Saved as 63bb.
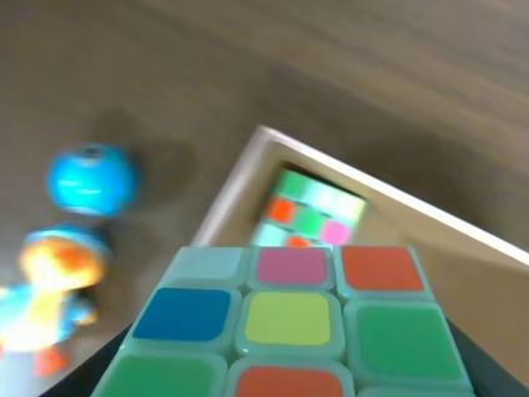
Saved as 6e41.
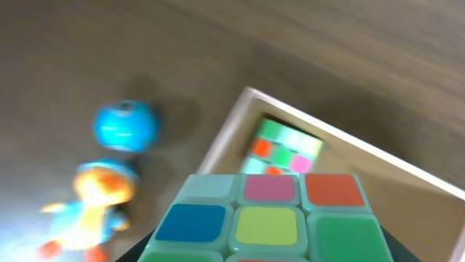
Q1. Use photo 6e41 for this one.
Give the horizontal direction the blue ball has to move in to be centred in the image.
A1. Right

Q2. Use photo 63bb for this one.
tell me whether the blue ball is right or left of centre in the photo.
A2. Left

